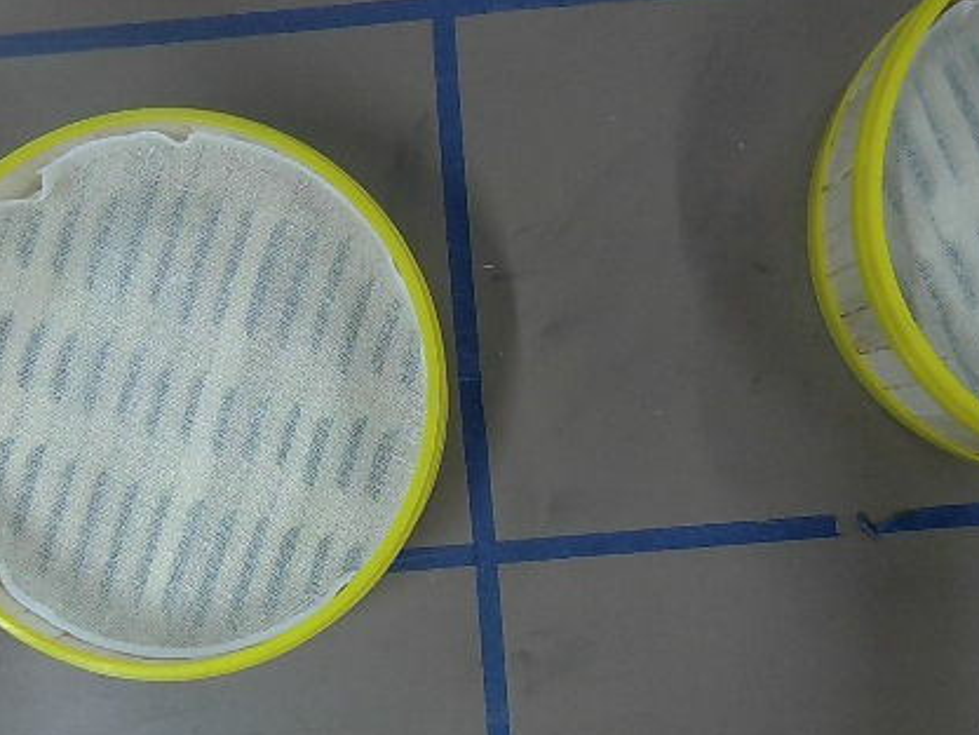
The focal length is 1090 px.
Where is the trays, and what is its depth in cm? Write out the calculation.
Location: (167, 390)
Endpoints: (7, 158), (321, 629)
Span in pixels = √((321 - 7)² + (629 - 158)²) = 566 px
Real span ≈ 21.6 cm
Depth = focal length · real span / span in pixels = 1090 · 21.6 / 566 = 41.6 cm
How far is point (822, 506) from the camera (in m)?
0.475
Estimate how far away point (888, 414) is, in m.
0.476
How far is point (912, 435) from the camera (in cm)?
47.6
